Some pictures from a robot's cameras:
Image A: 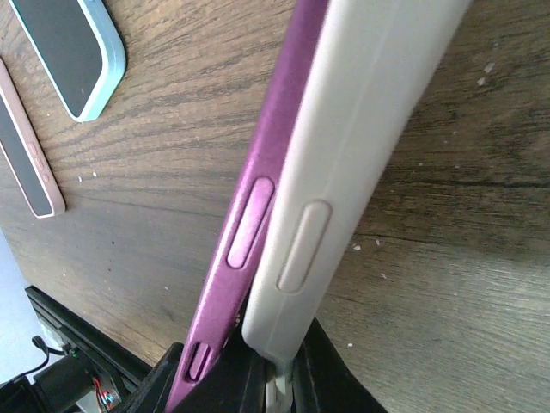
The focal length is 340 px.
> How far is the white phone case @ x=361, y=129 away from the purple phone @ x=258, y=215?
0.022 m.
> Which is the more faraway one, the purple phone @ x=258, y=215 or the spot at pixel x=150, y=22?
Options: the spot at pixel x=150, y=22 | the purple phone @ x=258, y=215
the spot at pixel x=150, y=22
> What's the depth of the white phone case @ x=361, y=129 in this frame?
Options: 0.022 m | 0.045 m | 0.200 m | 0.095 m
0.045 m
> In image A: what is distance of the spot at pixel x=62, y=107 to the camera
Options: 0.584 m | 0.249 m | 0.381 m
0.249 m
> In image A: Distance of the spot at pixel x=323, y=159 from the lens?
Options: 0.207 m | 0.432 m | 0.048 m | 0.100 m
0.048 m
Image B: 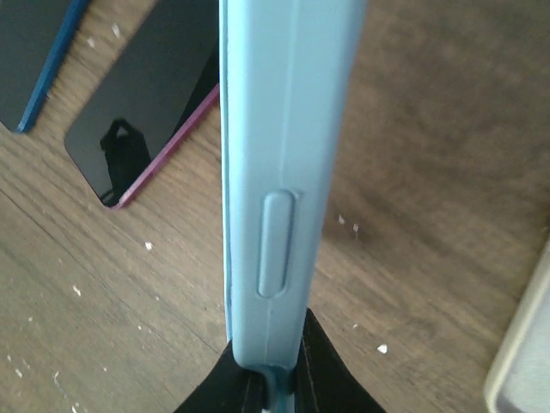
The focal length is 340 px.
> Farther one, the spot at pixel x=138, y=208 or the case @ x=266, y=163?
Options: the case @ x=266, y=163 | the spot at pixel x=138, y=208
the spot at pixel x=138, y=208
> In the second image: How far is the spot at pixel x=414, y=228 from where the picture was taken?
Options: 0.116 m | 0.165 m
0.165 m
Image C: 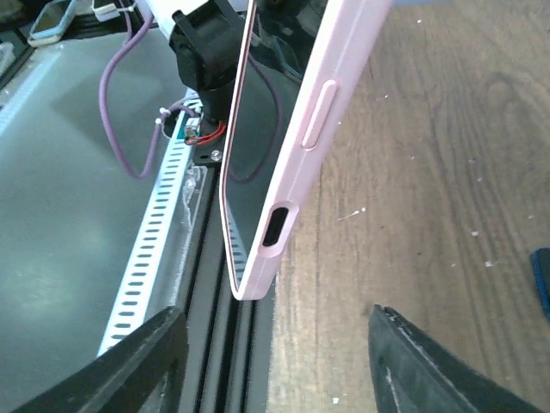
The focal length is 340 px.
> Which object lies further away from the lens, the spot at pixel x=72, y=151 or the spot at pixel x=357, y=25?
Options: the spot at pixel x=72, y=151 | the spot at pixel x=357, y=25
the spot at pixel x=72, y=151
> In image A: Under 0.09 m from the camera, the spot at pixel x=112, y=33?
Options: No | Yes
No
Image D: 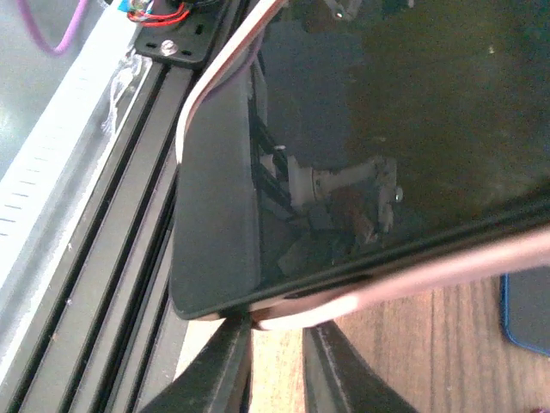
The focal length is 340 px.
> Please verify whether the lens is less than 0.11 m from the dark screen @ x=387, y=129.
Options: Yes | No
Yes
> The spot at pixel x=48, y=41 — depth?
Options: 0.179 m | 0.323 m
0.323 m
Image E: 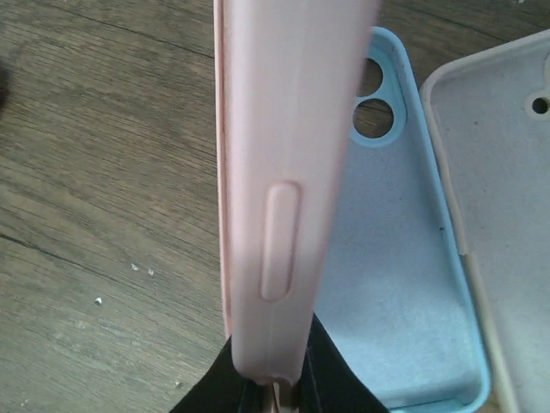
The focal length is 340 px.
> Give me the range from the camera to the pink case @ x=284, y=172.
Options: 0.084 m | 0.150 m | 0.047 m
0.047 m
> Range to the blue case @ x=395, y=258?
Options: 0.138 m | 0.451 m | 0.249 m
0.138 m
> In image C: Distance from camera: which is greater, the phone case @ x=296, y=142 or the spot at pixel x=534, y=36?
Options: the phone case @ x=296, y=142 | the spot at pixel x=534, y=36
the spot at pixel x=534, y=36
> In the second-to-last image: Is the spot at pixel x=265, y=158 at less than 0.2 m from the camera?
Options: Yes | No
Yes
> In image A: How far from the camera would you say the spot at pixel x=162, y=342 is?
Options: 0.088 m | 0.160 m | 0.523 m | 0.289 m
0.289 m
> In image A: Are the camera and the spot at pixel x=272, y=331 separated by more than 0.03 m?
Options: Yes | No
Yes
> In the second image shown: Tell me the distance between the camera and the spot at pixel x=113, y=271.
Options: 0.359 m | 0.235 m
0.235 m
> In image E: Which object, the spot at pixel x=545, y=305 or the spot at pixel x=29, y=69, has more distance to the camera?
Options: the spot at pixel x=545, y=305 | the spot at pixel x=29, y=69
the spot at pixel x=29, y=69
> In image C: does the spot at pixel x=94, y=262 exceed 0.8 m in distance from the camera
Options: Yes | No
No
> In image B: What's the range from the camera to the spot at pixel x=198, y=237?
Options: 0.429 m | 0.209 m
0.209 m
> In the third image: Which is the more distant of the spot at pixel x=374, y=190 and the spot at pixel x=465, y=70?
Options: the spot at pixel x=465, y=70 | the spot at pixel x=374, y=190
the spot at pixel x=465, y=70
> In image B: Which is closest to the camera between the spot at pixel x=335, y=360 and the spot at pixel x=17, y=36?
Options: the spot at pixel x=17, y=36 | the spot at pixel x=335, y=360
the spot at pixel x=335, y=360
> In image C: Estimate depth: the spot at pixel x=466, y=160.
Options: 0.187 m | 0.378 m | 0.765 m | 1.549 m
0.378 m
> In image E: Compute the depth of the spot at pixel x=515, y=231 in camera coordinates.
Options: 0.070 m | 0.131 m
0.131 m
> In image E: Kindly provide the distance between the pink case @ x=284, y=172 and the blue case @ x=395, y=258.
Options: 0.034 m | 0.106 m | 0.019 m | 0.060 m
0.106 m
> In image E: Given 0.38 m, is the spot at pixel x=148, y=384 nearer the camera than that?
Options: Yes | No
Yes
